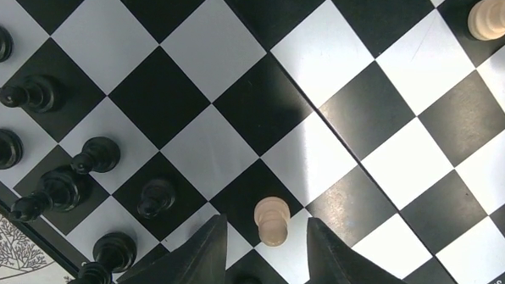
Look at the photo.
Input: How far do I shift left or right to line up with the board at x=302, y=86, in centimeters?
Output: Right by 1.4 cm.
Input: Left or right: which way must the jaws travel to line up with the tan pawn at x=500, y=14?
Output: Right.
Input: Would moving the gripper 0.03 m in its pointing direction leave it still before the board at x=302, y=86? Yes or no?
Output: Yes.
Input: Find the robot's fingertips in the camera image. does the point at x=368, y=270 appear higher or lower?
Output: Lower.
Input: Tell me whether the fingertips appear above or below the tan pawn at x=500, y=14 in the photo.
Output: Below.
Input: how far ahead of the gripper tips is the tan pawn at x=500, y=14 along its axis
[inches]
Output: 2.0 in.
